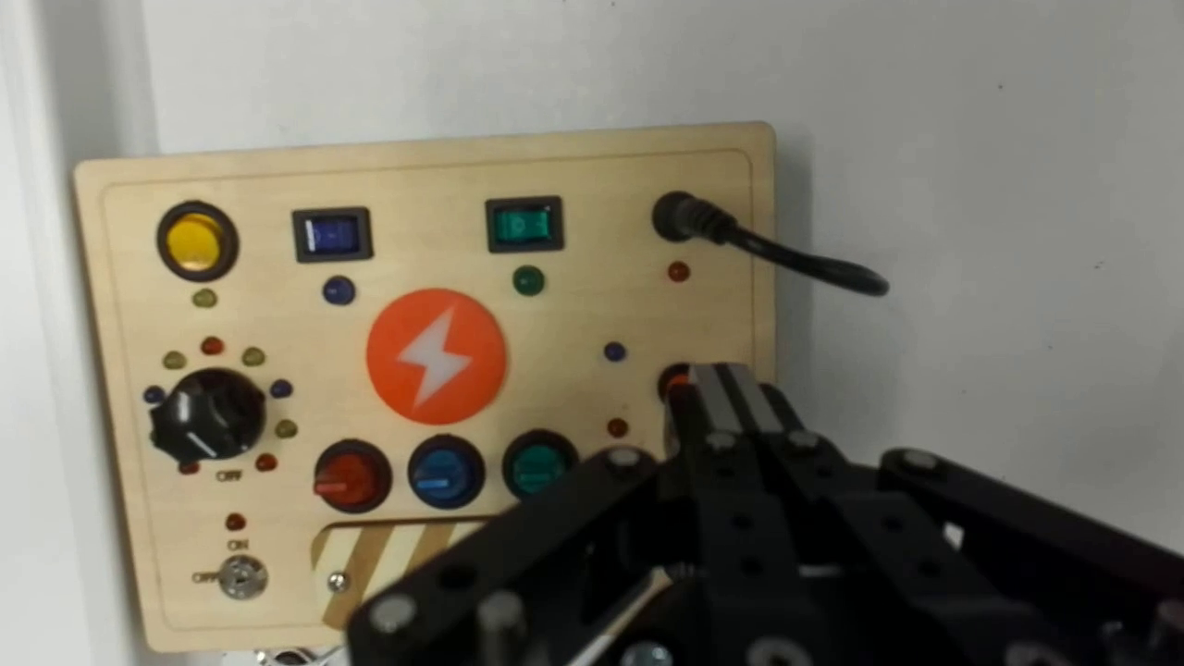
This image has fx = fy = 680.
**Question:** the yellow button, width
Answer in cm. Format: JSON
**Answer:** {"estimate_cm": 1.6}

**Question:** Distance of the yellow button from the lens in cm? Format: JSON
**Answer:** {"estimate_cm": 19.8}

